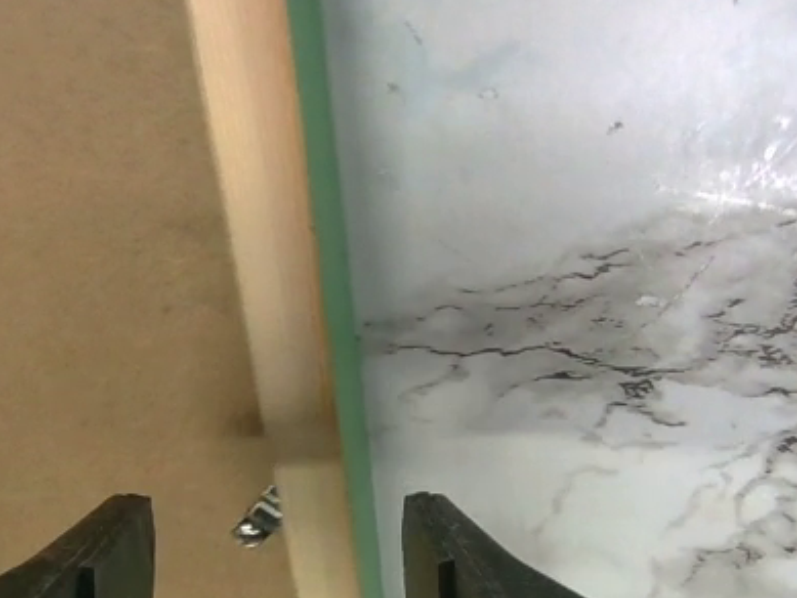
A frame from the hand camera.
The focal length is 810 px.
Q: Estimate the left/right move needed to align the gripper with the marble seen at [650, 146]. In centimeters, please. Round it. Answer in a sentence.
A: The TCP must translate sideways to align with the marble seen at [650, 146], by 6 cm right.
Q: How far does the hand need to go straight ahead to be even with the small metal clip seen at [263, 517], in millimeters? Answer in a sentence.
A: For the fingertips to be even with the small metal clip seen at [263, 517], the arm must advance 16 mm.
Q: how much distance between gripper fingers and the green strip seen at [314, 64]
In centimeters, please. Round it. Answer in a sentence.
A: The green strip seen at [314, 64] sits 8 cm from the gripper's fingertips.
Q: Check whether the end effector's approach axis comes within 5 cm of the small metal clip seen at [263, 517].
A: Yes
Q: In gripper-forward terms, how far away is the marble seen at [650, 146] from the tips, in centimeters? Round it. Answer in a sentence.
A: For the fingertips to be even with the marble seen at [650, 146], the arm must advance 3 cm.
